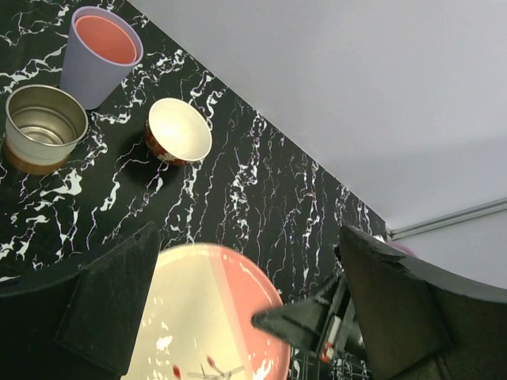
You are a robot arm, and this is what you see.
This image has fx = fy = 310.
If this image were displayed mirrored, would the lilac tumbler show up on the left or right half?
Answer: Right.
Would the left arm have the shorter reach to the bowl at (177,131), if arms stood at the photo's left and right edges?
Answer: Yes.
